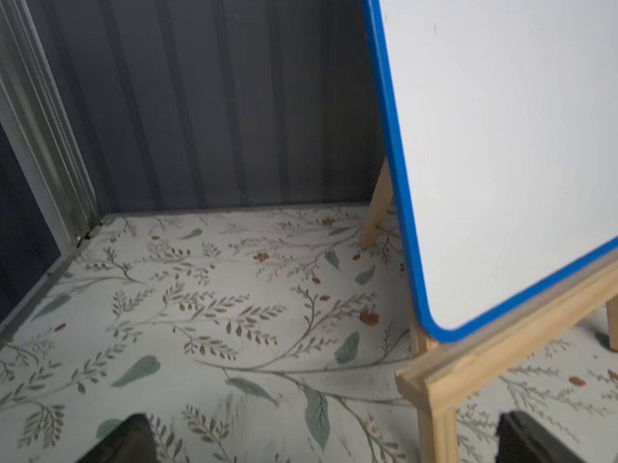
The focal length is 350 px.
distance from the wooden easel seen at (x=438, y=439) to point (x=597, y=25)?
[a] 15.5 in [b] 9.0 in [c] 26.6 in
[b] 9.0 in
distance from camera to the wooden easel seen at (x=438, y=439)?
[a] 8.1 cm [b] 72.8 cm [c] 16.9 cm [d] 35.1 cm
[c] 16.9 cm
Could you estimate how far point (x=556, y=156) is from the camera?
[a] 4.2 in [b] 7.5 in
[b] 7.5 in
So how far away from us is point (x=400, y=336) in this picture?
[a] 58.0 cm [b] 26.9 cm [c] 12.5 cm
[b] 26.9 cm
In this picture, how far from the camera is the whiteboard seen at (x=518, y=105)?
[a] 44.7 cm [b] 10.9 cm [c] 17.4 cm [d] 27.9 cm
[c] 17.4 cm
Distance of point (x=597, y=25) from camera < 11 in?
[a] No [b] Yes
[b] Yes
